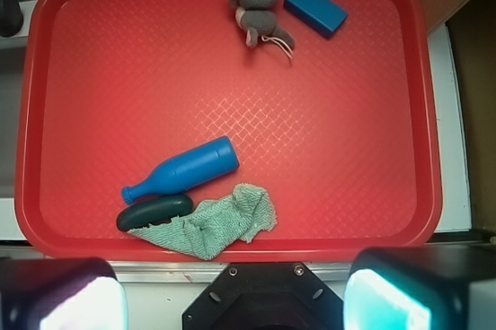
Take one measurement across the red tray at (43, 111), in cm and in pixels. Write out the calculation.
Actual span ~ 42.0 cm
Opposite edges: (21, 111), (434, 111)
Apparent span = 434 - 21 = 413 px
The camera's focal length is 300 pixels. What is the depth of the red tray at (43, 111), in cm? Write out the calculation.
Distance from the camera = focal length * actual span / apparent span = 300 * 42.0 / 413 = 30.5 cm
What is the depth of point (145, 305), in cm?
28.7
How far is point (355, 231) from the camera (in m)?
0.287
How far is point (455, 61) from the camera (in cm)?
30.3
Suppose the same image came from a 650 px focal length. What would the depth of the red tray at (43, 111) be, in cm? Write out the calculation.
Distance from the camera = focal length * actual span / apparent span = 650 * 42.0 / 413 = 66.1 cm
